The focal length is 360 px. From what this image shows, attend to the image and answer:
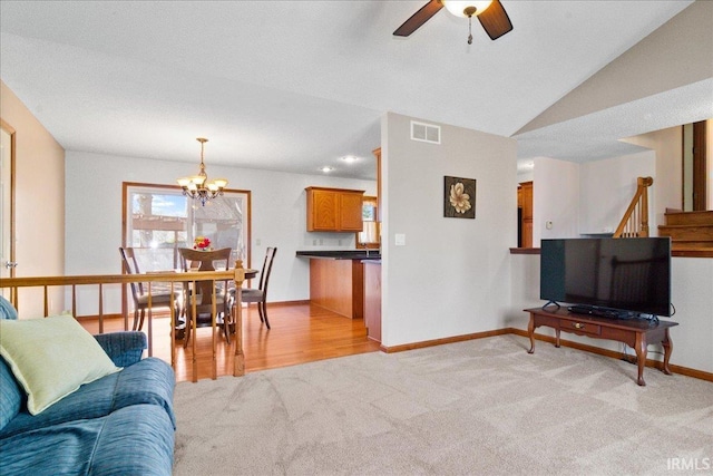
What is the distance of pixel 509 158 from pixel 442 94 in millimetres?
1491

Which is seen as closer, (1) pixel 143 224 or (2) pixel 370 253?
(1) pixel 143 224

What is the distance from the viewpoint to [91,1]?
7.58 ft

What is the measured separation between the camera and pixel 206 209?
623cm

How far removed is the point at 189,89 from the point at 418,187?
2.40 m

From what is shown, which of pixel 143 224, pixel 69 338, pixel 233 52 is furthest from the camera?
pixel 143 224

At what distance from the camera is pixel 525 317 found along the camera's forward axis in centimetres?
444

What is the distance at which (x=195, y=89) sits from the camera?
10.6 ft

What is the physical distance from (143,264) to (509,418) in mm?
5603

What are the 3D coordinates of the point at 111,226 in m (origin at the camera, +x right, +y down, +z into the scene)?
(-3.71, -0.17, 5.50)

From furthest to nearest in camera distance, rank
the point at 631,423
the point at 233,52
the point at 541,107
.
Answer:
1. the point at 541,107
2. the point at 233,52
3. the point at 631,423

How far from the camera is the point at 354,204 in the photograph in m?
7.01

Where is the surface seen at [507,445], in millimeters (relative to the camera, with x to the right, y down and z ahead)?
(832, 1142, 1997)

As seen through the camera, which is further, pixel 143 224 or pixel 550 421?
pixel 143 224

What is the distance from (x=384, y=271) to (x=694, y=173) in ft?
17.9

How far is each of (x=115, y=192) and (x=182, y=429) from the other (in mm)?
4649

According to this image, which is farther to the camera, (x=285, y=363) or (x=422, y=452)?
(x=285, y=363)

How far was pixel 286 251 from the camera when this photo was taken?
6723 millimetres

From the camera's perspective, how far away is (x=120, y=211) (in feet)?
18.2

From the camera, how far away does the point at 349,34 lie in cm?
284

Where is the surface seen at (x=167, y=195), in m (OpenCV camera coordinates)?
(-3.10, -0.69, 5.95)

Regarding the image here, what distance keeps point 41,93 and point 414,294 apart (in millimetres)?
4002

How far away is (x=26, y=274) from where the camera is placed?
357cm
